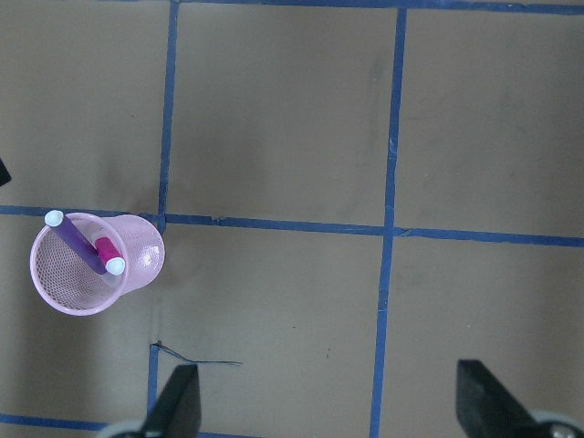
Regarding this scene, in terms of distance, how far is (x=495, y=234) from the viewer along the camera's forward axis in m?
0.45

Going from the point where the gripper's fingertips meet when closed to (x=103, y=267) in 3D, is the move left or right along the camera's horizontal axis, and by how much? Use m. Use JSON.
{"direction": "left", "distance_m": 0.186}

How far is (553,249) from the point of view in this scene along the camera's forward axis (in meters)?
0.44

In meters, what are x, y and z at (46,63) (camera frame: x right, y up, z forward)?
(-0.276, 0.173, 0.471)

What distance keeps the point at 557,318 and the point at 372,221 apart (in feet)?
0.72

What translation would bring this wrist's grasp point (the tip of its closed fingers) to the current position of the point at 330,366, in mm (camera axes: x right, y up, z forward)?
(28, -103, 302)

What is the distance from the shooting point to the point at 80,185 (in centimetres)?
47.2

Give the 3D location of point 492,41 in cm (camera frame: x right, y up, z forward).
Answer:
(20.7, 18.6, 44.3)

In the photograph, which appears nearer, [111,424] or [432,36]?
[432,36]

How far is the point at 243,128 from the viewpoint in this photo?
0.46m

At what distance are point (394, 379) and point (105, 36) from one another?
1.608 ft

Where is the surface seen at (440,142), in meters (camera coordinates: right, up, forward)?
(0.155, 0.081, 0.449)

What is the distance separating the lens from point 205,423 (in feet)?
1.55

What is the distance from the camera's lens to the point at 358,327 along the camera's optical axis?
45.9cm

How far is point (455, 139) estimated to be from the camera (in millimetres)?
448

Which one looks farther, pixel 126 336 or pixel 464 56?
pixel 126 336

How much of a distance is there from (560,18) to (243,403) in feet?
1.74

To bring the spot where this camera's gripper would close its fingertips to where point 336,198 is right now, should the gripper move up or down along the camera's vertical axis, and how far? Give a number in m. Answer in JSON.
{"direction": "up", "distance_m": 0.080}

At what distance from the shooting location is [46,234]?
0.38m

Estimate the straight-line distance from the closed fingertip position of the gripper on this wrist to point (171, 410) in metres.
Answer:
0.06

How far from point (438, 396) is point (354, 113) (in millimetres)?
317

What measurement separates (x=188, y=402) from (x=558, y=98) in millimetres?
474

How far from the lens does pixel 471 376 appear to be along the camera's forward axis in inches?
5.25

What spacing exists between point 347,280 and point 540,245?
206mm
